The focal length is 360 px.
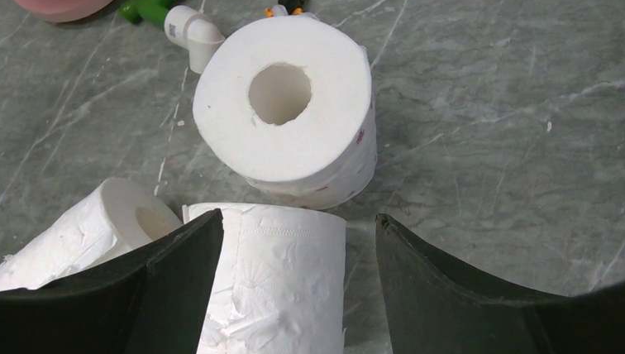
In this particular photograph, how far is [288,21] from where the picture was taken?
0.736 feet

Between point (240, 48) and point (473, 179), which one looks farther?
point (473, 179)

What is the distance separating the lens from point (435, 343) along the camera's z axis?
78 millimetres

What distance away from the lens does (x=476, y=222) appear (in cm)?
28.4

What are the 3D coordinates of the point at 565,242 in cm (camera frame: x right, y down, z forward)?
(19.0, 4.9, 26.9)

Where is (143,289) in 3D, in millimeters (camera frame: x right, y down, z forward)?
(-39, 26, 82)

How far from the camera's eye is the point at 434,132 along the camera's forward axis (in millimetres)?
307

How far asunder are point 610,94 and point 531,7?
0.099 m

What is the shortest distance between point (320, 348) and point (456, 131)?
0.672ft

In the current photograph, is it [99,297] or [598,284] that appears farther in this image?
[598,284]

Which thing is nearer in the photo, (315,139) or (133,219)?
(315,139)

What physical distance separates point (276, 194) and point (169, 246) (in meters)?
0.137

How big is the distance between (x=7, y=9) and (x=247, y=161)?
466 mm

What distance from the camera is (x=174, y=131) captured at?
356 millimetres

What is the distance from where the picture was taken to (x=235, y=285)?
19.6cm

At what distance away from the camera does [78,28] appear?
41.3cm

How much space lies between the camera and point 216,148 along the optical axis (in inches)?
8.35
